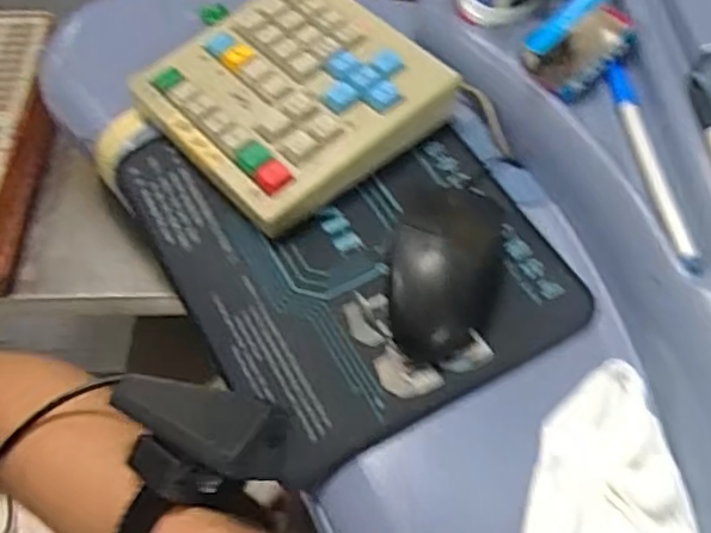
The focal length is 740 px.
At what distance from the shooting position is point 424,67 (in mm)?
471

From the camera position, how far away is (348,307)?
0.417m

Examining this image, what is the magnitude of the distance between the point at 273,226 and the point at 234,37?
0.149m

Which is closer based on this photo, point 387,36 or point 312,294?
point 312,294

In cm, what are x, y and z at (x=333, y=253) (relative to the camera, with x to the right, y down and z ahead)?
(-1.3, -0.7, 43.8)

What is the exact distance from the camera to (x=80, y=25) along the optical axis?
58.3 centimetres

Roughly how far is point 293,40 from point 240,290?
177mm

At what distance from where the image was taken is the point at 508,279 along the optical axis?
423mm

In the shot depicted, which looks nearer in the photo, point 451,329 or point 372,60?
point 451,329

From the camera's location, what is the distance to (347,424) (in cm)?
38.4

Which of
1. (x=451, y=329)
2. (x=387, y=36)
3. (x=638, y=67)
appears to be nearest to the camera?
(x=451, y=329)

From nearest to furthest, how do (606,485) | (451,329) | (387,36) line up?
(606,485) → (451,329) → (387,36)

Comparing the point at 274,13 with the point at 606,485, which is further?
the point at 274,13

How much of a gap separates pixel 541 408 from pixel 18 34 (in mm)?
526

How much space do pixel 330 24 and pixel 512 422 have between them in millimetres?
287

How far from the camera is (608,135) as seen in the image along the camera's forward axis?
43.2 centimetres

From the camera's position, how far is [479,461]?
1.213ft

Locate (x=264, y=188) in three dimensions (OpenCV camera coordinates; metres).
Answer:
(-0.053, -0.046, 0.437)

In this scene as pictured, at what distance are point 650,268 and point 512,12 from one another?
20.0cm

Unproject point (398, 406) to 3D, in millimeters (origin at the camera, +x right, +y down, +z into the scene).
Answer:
(23, 74, 387)

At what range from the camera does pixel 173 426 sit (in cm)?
27.5

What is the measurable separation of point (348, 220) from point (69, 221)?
0.856 feet

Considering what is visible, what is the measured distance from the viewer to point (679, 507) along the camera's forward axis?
34.1 centimetres
